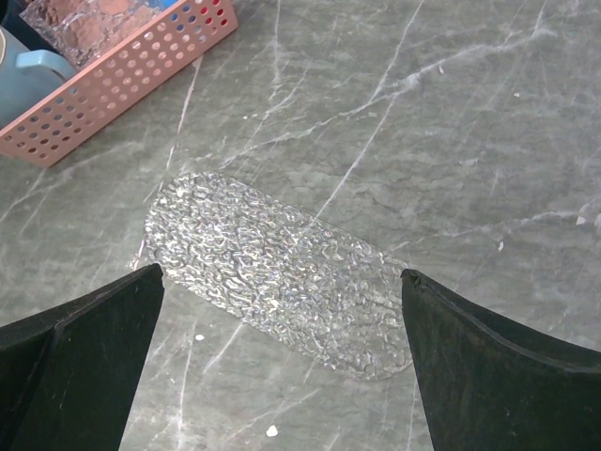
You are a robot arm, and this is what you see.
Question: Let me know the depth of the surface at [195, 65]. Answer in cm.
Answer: 45.1 cm

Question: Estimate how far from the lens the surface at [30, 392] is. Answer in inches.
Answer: 3.0 in

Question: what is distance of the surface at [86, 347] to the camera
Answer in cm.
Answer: 9.6 cm

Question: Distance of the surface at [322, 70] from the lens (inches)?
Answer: 17.0 in

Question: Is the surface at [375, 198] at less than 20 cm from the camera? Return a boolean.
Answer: false

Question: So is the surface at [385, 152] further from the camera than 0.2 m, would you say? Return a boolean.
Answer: true

